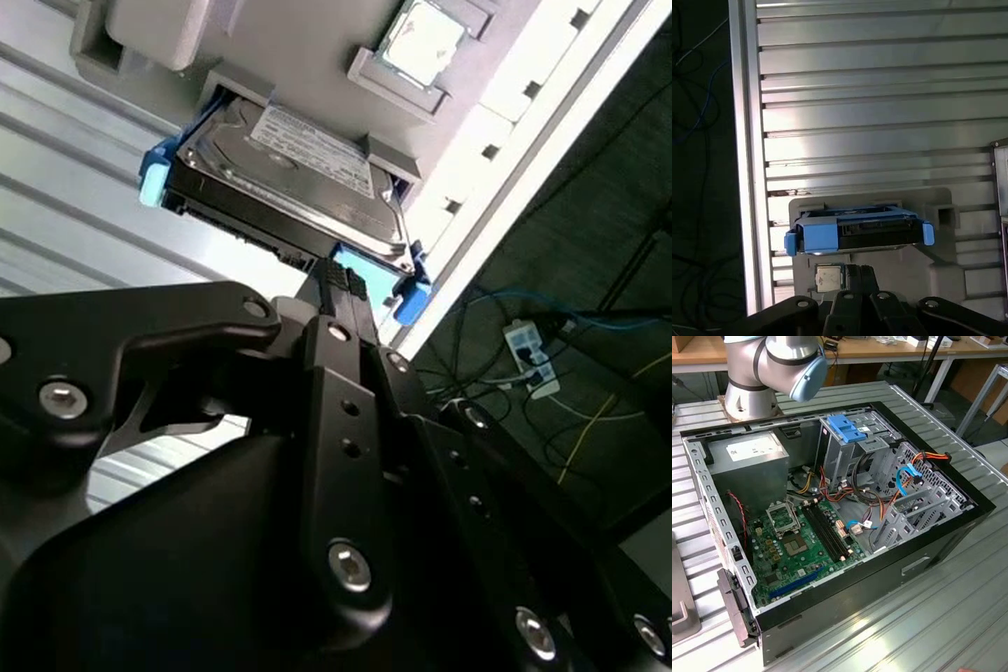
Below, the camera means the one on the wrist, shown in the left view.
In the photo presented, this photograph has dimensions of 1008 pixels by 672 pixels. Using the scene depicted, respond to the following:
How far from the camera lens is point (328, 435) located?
0.282 feet

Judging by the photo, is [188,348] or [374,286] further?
[374,286]

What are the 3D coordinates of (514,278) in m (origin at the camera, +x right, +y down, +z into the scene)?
(0.412, -0.135, 1.310)

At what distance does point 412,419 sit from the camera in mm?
105

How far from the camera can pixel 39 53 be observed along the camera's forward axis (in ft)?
1.02

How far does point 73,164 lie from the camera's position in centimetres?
34.7

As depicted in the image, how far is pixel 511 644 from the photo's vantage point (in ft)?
0.21

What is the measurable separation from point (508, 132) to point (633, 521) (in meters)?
1.73

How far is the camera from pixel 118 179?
0.35 m

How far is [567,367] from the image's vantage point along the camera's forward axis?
1432mm

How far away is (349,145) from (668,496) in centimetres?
174.0

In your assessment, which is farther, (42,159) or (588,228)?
(588,228)

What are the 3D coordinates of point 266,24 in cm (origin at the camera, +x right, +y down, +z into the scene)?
(-3.8, -17.1, 29.9)

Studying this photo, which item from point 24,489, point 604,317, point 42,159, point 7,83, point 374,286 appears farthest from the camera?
point 604,317

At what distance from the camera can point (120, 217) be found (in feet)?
1.20

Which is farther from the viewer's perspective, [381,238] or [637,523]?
[637,523]

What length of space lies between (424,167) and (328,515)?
30.6cm

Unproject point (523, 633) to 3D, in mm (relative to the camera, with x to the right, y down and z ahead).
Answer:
(23, 36, 67)

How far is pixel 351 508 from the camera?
7.4 centimetres

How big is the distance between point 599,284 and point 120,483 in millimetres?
1172

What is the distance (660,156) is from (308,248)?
1206 mm

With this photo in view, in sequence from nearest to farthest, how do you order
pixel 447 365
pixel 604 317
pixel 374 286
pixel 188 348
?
pixel 188 348 < pixel 374 286 < pixel 604 317 < pixel 447 365

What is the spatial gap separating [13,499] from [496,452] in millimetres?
86
